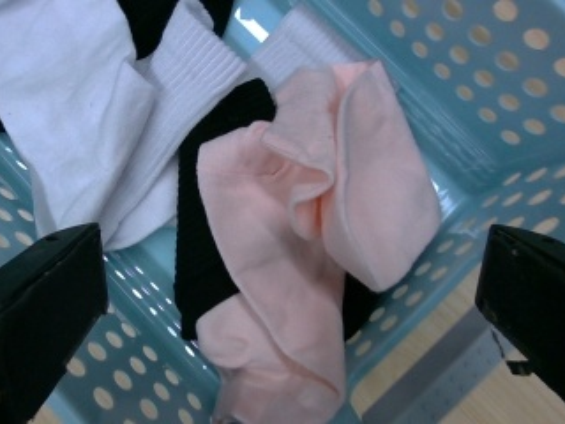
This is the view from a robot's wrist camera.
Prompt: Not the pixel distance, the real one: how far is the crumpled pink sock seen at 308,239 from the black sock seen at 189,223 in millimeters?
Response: 55 mm.

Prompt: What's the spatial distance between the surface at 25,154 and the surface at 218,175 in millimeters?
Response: 100 mm.

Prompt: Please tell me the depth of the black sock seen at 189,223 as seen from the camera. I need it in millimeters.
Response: 174 mm.

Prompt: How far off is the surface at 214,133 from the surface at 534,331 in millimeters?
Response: 140 mm.

